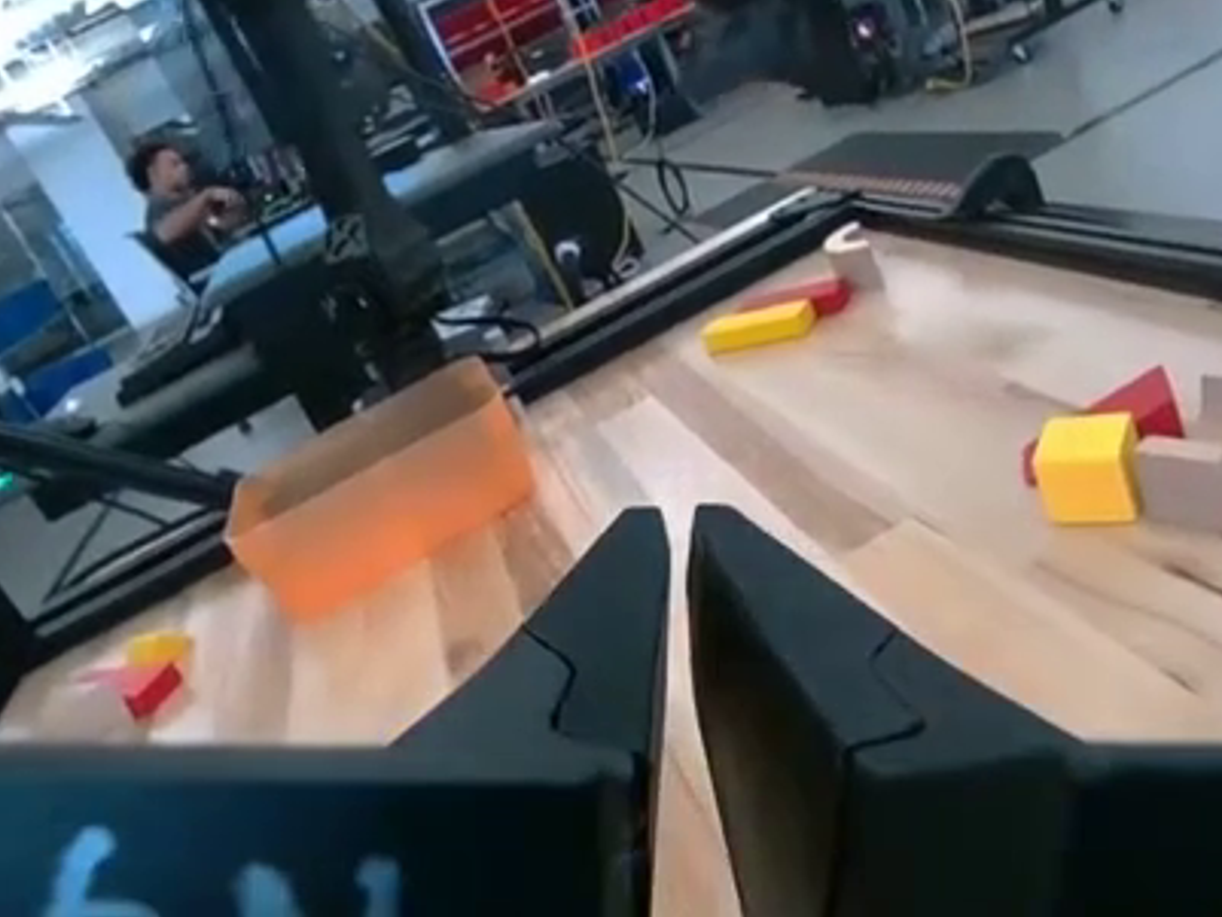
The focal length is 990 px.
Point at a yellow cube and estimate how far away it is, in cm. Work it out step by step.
Pixel: (1083, 455)
Edges: (1083, 414), (1087, 520)
Span in pixels = sqrt((1087 - 1083)^2 + (520 - 414)^2) = 106 px
Real span: about 4.0 cm
Depth = focal length * real span / span in pixels = 990 * 4.0 / 106 = 37.4 cm
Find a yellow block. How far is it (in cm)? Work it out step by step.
Pixel: (778, 324)
Edges: (702, 338), (815, 316)
Span in pixels = sqrt((815 - 702)^2 + (338 - 316)^2) = 115 px
Real span: about 8.0 cm
Depth = focal length * real span / span in pixels = 990 * 8.0 / 115 = 68.9 cm
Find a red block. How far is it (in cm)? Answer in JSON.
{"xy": [1144, 400], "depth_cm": 38.1}
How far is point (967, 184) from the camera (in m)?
0.653
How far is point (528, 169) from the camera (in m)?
1.167
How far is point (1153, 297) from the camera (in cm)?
49.3
